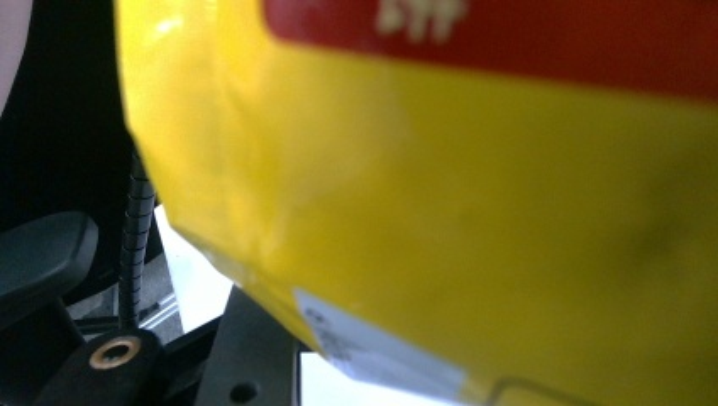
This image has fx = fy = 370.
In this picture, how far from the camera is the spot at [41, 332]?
0.226 meters.
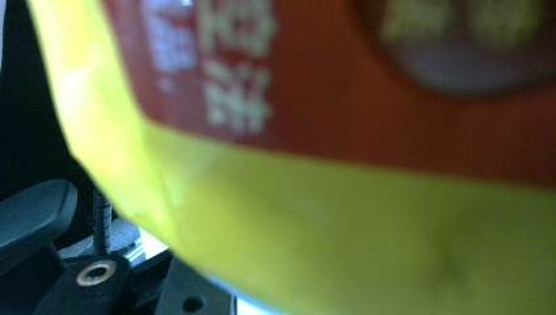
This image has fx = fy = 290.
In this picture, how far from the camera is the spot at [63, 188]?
0.232 meters.
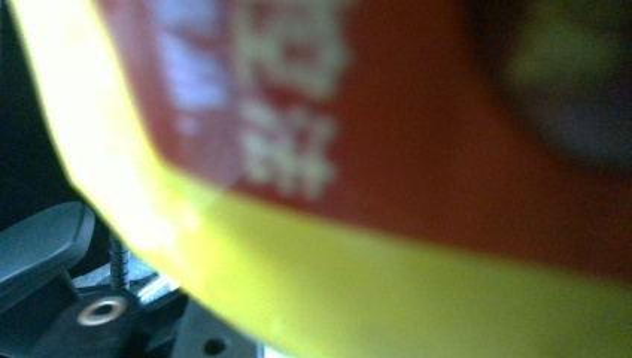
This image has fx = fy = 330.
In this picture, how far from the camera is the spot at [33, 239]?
0.232 meters.
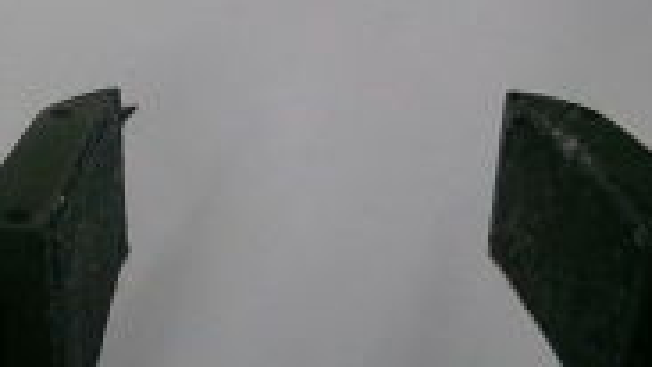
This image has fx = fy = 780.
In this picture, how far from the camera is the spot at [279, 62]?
0.184 meters.
